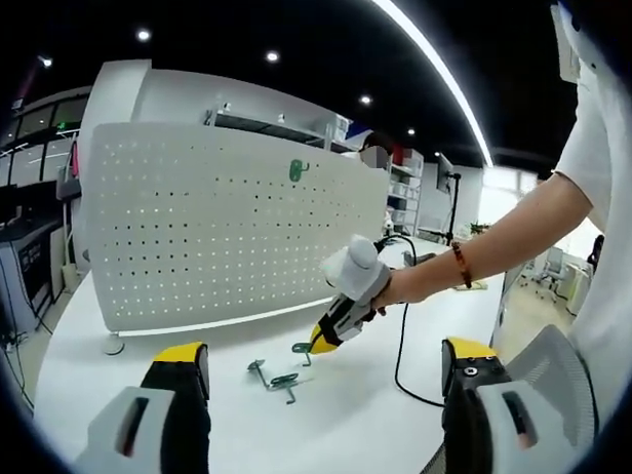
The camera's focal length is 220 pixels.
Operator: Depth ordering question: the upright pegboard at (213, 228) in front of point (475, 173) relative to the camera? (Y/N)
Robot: Y
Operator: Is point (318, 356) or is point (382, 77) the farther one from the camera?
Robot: point (382, 77)
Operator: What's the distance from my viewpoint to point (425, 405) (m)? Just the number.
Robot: 0.22
